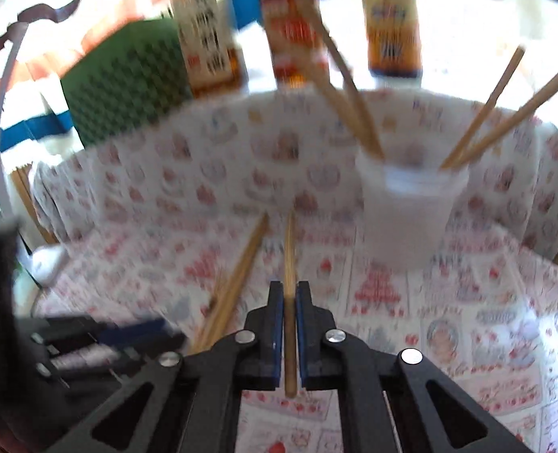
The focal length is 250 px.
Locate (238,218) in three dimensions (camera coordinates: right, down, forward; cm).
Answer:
(-5.2, -1.1, 31.4)

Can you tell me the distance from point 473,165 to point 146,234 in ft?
1.401

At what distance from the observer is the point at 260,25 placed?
214 mm

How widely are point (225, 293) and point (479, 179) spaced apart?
29.8 cm

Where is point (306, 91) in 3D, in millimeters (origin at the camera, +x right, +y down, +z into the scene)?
(25, -127, 208)

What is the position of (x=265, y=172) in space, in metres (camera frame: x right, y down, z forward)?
(-0.016, -0.061, 0.275)

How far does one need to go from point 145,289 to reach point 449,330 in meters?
0.295

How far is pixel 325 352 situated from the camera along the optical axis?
0.241 ft

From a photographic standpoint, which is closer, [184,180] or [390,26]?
[390,26]

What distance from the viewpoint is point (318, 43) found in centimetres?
20.3

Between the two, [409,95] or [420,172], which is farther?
[409,95]

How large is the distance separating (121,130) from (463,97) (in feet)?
1.261

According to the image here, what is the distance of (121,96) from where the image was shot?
21.4 cm

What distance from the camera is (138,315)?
0.684 feet

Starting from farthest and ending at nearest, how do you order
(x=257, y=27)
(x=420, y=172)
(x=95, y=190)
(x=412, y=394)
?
(x=95, y=190)
(x=257, y=27)
(x=420, y=172)
(x=412, y=394)

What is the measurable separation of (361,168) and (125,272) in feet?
0.947

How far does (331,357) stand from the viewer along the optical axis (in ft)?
0.234

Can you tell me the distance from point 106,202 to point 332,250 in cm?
40.0

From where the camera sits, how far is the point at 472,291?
0.164m

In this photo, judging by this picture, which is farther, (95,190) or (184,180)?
(95,190)

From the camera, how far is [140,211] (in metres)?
0.369

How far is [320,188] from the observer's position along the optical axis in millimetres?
273

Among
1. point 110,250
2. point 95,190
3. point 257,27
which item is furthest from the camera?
point 95,190
